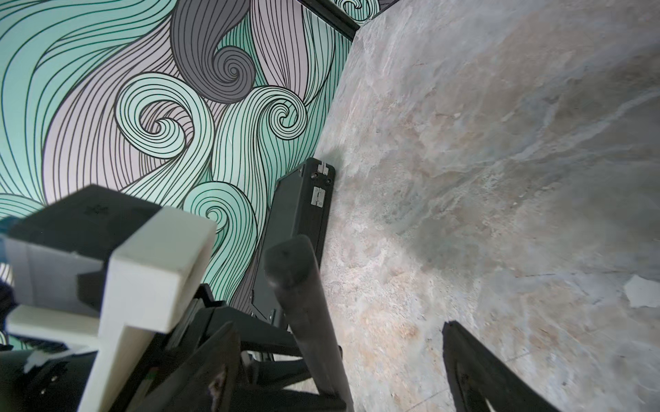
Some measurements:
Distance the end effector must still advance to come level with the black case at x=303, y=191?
I'd say 32.4 centimeters.
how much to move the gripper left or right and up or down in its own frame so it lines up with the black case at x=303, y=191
Go 6.1 centimeters left and 8.1 centimeters down.
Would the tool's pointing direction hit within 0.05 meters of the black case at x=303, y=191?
nope
